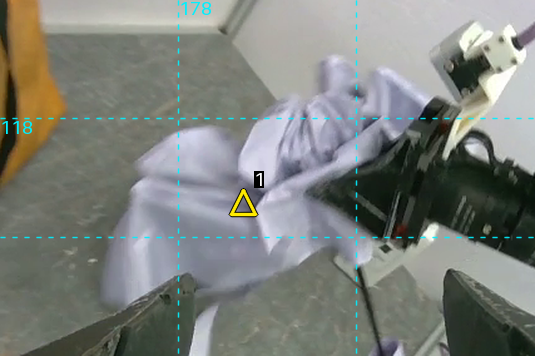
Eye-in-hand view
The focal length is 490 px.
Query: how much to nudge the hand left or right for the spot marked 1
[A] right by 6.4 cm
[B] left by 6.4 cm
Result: [B] left by 6.4 cm
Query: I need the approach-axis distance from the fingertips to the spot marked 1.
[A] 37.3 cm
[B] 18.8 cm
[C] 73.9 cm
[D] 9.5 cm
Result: [B] 18.8 cm
